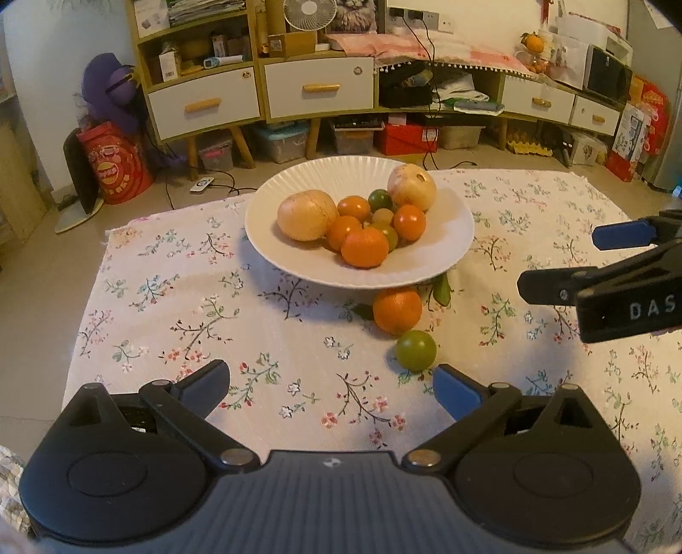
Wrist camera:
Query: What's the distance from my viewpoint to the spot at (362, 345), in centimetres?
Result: Estimated at 23.4 centimetres.
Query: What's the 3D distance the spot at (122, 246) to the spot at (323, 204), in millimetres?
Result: Best guess: 253 millimetres.
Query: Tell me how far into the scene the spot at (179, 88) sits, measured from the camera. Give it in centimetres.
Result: I'd estimate 77.0 centimetres.
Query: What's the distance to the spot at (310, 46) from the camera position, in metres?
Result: About 0.804 metres.
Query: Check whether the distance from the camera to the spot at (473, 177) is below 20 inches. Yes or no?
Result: Yes
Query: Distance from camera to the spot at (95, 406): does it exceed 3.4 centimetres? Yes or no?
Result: Yes
